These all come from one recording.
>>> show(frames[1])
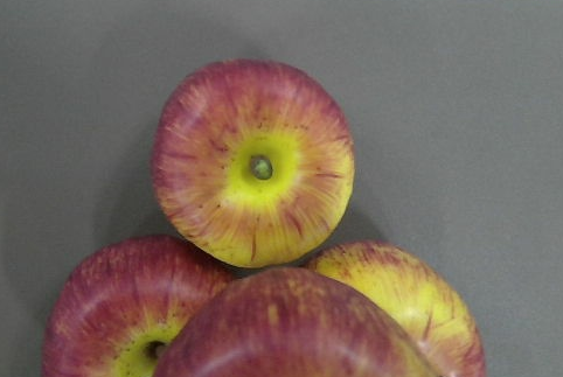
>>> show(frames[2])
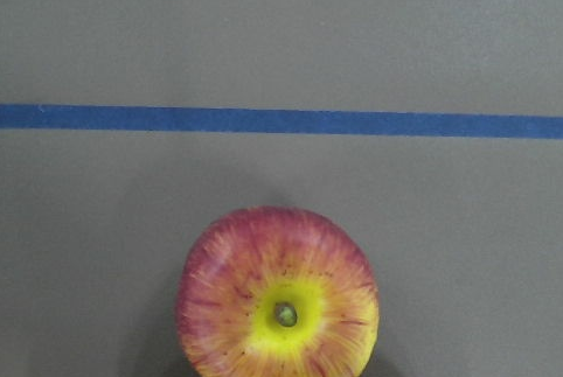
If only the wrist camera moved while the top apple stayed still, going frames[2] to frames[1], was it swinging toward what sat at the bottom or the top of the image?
The bottom
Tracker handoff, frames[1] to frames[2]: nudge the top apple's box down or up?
Down
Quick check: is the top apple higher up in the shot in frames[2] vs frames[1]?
No
